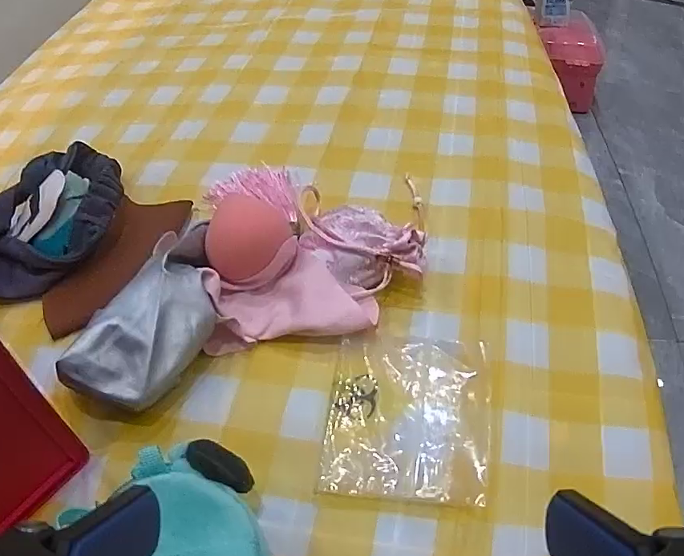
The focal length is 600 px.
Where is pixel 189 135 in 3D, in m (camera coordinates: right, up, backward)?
(-0.129, 0.123, -0.493)

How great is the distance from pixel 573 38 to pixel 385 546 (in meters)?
1.18

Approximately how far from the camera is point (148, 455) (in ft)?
0.79

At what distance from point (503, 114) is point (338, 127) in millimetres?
139

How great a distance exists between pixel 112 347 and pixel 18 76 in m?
0.55

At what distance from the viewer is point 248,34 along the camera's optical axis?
2.085 feet

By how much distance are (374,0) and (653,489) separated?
62.7 cm

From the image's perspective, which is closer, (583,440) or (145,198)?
(583,440)

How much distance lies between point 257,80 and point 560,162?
290mm

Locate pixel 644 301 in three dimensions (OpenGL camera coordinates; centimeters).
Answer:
(47.5, -2.6, -86.5)

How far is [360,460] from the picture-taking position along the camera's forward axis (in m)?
0.28

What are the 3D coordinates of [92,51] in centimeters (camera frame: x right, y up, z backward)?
(-30.4, 28.5, -66.2)

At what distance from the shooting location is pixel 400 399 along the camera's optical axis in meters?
0.30

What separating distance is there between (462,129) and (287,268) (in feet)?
0.68

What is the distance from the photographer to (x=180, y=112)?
1.723ft

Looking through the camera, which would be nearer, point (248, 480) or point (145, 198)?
point (248, 480)

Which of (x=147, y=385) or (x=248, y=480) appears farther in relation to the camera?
(x=147, y=385)

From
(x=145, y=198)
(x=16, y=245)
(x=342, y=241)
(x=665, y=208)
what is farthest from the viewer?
(x=665, y=208)

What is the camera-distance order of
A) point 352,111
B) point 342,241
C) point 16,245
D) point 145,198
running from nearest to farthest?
point 342,241
point 16,245
point 145,198
point 352,111

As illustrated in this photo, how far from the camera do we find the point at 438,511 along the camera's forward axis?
0.862 feet

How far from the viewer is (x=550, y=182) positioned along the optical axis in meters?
0.42

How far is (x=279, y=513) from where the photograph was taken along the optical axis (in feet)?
0.88

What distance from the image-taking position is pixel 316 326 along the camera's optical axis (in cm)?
32.9
